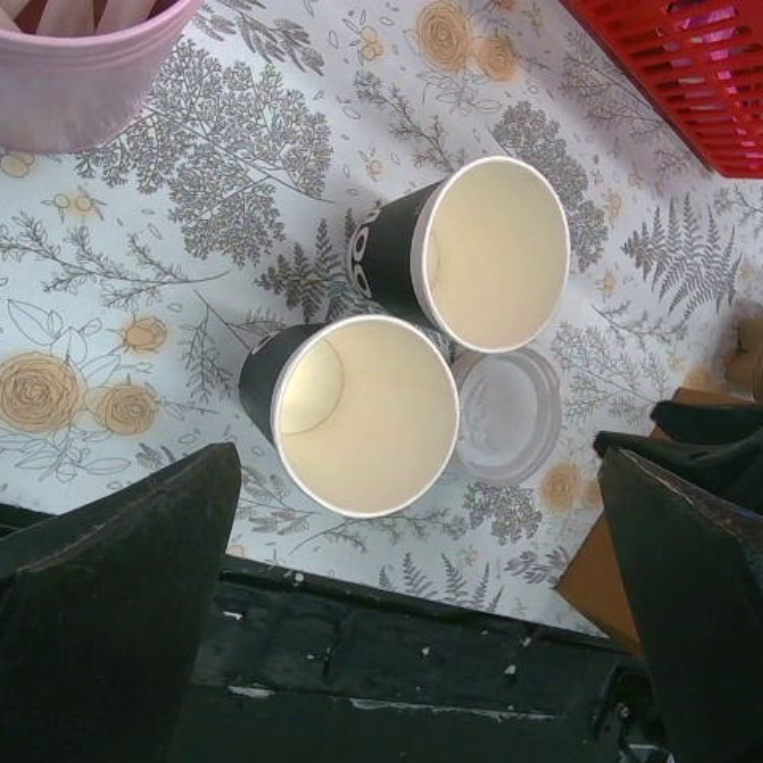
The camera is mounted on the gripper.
Lateral shift needed to align the end effector with the loose white lid at pixel 507,417? Answer in a sentence.
The lateral move that lines the hand up with the loose white lid at pixel 507,417 is 5.5 centimeters right.
Give me the side offset to the pink bowl at pixel 50,78, measured from the fingertips. Answer in a sentence.
To be in line with the pink bowl at pixel 50,78, the fingertips should slide 10.6 centimeters left.
How far past the fingertips, in the pointing direction, is the pink bowl at pixel 50,78? Answer in a sentence.
For the fingertips to be even with the pink bowl at pixel 50,78, the arm must advance 9.7 centimeters.
How far past the fingertips, in the pointing direction, is the loose white lid at pixel 507,417? Answer in a sentence.
Along the gripper's pointing direction, the loose white lid at pixel 507,417 lies ahead of the fingertips by 17.4 centimeters.
